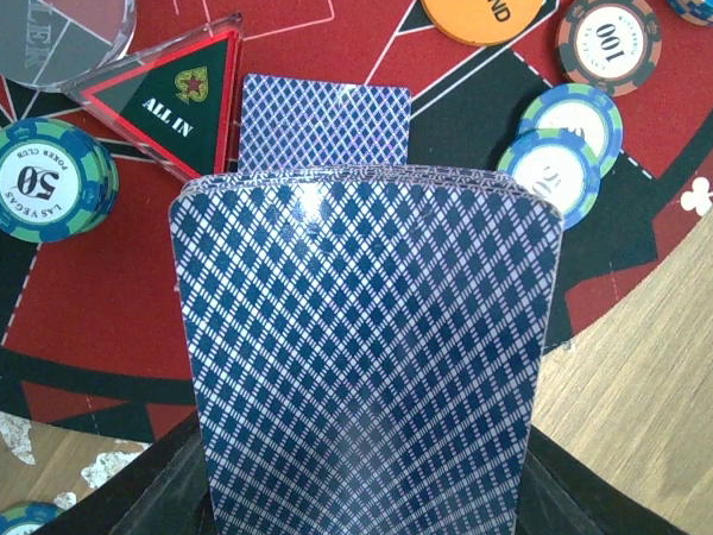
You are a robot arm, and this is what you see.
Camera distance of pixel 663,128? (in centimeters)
roughly 18.3 cm
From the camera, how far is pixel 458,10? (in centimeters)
roughly 17.2 cm
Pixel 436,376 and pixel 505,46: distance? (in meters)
roughly 0.152 m
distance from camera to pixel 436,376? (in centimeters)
roughly 7.2 cm
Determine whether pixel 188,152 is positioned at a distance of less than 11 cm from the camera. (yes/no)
no
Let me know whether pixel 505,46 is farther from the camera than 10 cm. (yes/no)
yes
